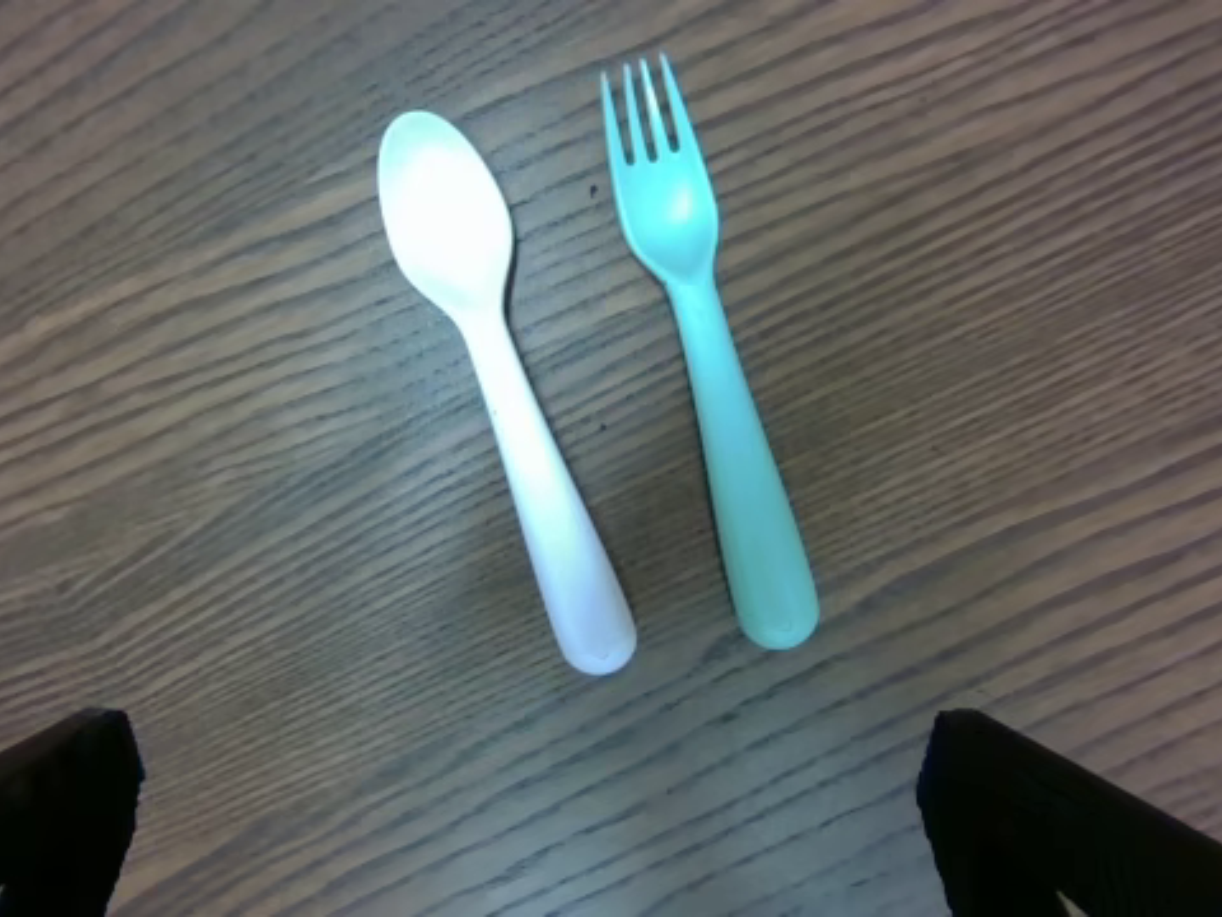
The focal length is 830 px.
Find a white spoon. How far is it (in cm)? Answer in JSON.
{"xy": [441, 202], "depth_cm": 21.8}
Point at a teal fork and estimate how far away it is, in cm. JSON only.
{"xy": [663, 182], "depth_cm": 21.6}
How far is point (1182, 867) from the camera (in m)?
0.060
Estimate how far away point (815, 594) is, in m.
0.228
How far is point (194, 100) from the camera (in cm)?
23.0
